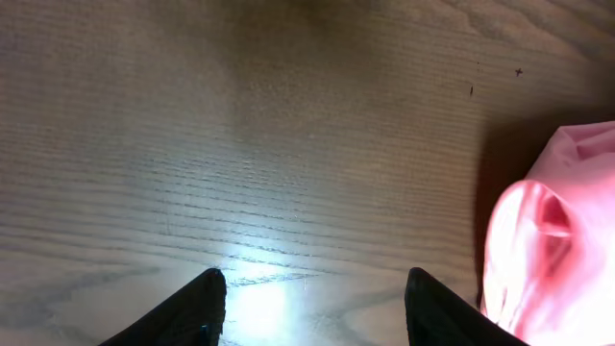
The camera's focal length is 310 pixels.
From the wrist camera, does the pink fabric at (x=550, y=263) show up left or right of the gripper? Tell me briefly.
The pink fabric? right.

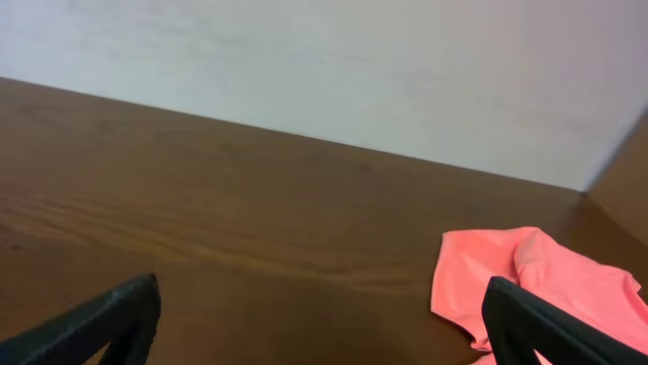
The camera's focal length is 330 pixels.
From the wrist camera, does the pink cloth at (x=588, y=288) show up left or right of the gripper? Tell me briefly.
The pink cloth? right.

